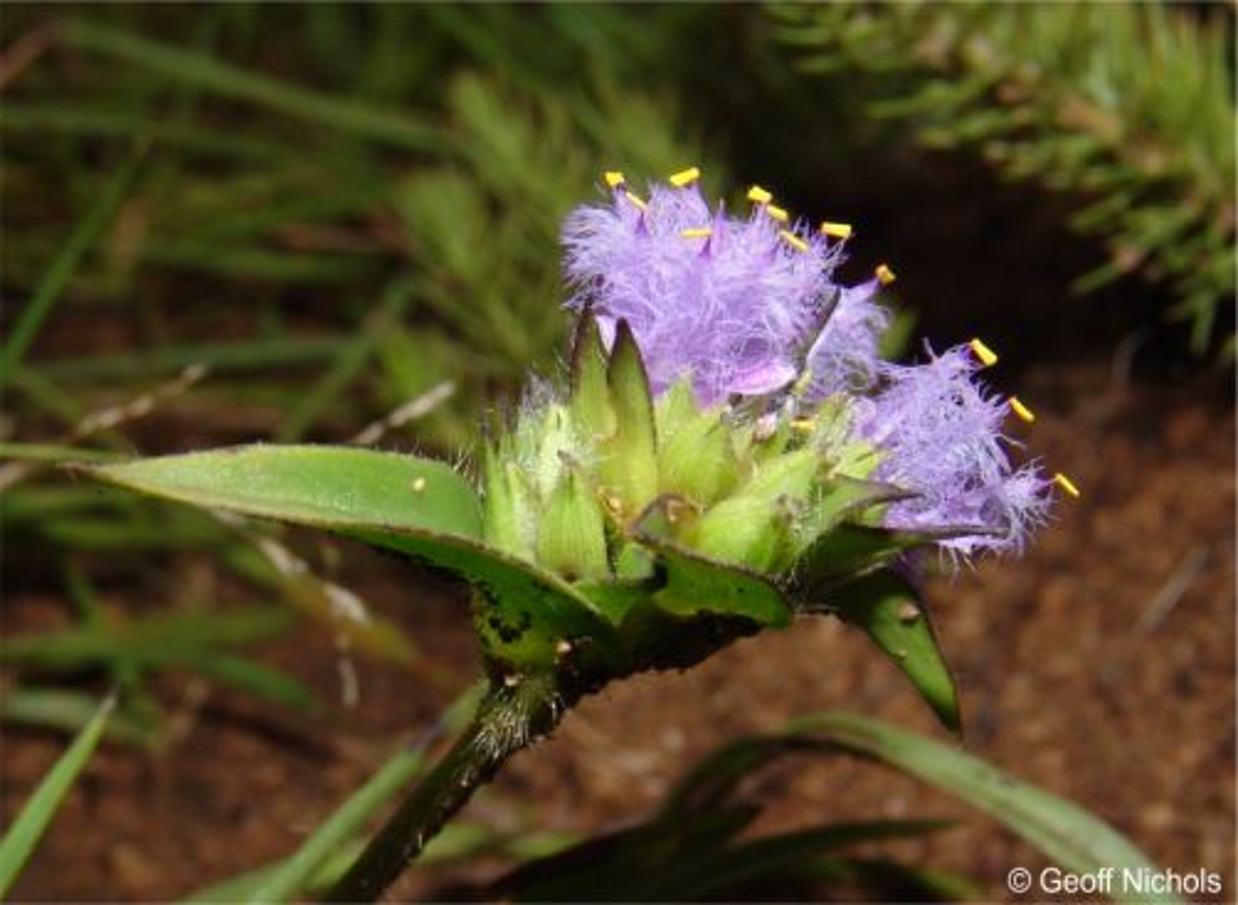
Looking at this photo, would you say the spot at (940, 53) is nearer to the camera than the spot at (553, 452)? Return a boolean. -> False
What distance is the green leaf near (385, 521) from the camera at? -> 12.1 centimeters
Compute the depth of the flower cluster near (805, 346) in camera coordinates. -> 13.4 centimeters
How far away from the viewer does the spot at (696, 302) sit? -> 13.2 centimeters
